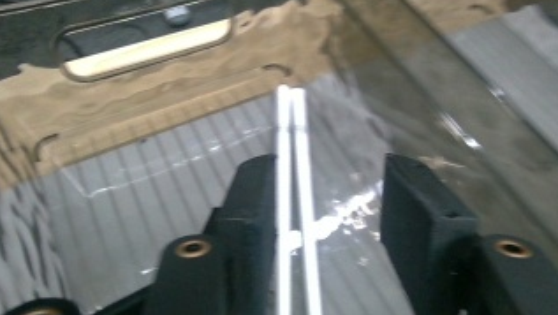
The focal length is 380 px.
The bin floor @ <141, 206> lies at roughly 7.4in from the camera.
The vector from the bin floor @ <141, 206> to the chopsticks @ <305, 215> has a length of 3.1in.
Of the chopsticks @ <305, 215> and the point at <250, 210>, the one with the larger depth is the chopsticks @ <305, 215>.
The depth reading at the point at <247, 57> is 8.8in.
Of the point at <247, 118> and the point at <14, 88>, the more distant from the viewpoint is the point at <247, 118>.
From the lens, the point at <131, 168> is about 7.8in away.
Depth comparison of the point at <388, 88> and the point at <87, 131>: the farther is the point at <87, 131>.
